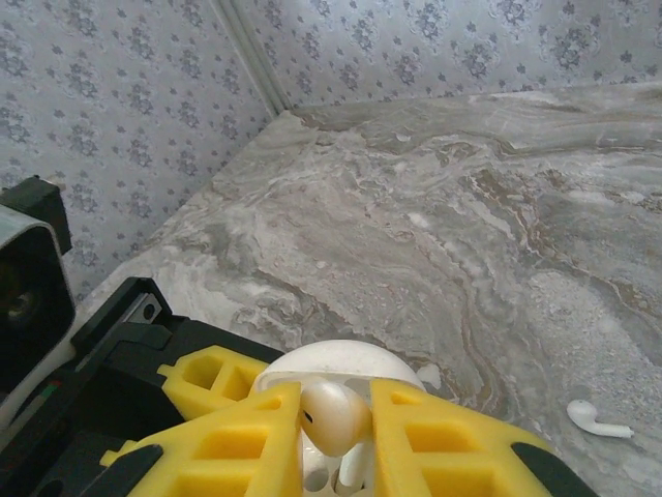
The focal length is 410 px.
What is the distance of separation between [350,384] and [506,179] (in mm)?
383

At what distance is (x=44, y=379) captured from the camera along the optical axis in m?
0.113

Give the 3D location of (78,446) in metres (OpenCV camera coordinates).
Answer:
(-0.072, 0.056, 0.112)

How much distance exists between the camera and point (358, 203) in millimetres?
489

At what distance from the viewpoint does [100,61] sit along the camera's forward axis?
23.71 inches

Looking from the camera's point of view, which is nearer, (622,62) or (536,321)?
(536,321)

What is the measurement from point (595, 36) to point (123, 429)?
0.566 metres

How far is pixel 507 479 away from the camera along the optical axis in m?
0.056

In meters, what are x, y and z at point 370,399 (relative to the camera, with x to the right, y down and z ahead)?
(0.008, 0.034, 0.090)

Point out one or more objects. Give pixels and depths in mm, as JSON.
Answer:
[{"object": "earbud", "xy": [331, 415], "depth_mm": 84}]

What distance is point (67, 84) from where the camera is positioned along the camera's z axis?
22.68 inches

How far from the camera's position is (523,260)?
339 mm

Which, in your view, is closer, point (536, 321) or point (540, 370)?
point (540, 370)

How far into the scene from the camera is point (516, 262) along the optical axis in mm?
340

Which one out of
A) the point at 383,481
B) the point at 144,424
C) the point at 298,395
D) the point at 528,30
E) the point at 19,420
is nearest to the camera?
the point at 383,481

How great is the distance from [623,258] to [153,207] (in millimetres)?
670

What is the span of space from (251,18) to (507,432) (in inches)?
32.75

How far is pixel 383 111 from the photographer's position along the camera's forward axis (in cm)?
63.6
